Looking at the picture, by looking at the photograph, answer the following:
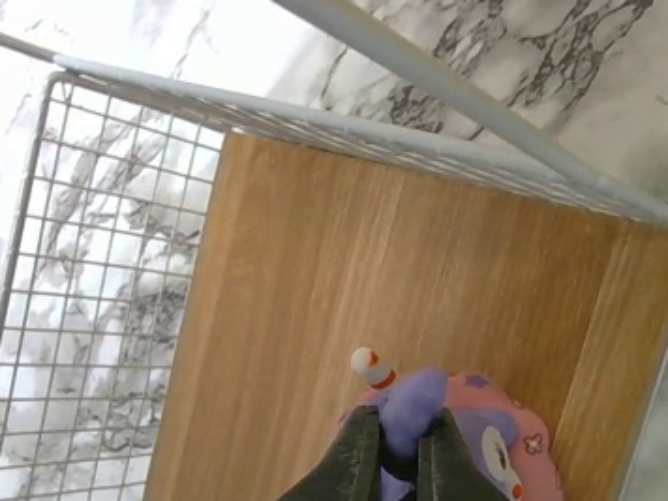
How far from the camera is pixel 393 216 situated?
242 mm

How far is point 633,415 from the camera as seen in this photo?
0.182 m

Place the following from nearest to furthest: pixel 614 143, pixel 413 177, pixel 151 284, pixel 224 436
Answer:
pixel 614 143 < pixel 413 177 < pixel 224 436 < pixel 151 284

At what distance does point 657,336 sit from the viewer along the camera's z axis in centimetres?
18.0

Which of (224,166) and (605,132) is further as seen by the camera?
(224,166)

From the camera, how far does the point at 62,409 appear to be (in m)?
0.388

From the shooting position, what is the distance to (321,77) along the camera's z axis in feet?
0.960

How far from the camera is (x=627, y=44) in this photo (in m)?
0.211

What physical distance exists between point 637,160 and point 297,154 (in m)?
0.122

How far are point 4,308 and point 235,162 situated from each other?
98 mm

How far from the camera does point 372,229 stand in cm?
24.8

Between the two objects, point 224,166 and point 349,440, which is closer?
point 349,440

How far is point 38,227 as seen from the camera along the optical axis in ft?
1.383

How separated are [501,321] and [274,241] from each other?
0.330ft

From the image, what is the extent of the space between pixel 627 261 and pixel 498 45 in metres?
0.090

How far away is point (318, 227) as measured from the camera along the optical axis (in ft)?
0.870

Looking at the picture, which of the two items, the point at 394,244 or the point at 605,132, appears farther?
the point at 394,244

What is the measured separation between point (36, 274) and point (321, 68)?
212 millimetres

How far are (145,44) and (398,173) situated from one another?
18.6cm

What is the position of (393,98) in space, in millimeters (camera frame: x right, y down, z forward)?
(21, -53, 267)

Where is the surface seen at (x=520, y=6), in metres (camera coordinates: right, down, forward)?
(0.060, -0.077, 0.237)

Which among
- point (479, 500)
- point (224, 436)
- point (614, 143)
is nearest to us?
point (479, 500)

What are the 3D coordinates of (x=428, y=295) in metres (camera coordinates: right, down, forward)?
(0.030, 0.014, 0.229)
